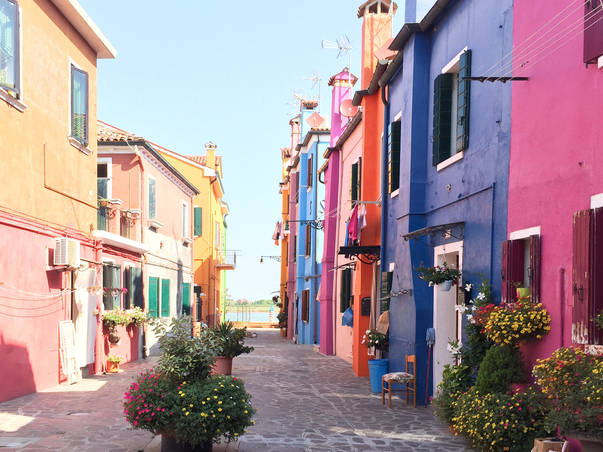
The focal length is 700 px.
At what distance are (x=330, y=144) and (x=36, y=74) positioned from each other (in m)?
16.6

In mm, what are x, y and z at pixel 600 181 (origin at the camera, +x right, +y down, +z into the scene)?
(2738, -405, 6546)

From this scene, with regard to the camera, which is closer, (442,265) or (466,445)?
(466,445)

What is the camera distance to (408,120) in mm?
12688

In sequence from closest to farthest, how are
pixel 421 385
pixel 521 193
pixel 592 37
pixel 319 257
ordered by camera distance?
pixel 592 37, pixel 521 193, pixel 421 385, pixel 319 257

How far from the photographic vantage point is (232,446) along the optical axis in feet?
26.3

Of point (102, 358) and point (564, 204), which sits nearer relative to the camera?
point (564, 204)

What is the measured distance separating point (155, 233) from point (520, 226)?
50.5 ft

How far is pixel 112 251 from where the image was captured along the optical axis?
1714cm

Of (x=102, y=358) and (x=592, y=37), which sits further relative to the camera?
(x=102, y=358)

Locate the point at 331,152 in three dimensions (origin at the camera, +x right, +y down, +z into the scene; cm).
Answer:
(102, -248, 2376)

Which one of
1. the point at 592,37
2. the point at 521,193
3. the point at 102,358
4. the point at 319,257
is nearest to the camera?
the point at 592,37

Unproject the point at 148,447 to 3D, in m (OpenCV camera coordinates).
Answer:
(-1.74, 2.52, 7.87)

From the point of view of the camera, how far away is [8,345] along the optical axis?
11010 mm

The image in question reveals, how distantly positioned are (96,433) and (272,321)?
43.9 meters

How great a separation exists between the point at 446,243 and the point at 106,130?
12404 millimetres

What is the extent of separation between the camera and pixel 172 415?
6995 millimetres

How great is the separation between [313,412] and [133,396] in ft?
13.8

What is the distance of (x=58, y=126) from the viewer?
13.3 meters

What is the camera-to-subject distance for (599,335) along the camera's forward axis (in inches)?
250

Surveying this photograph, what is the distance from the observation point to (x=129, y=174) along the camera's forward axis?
1924 centimetres

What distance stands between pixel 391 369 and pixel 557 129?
22.7 ft

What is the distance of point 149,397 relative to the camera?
7.14 m
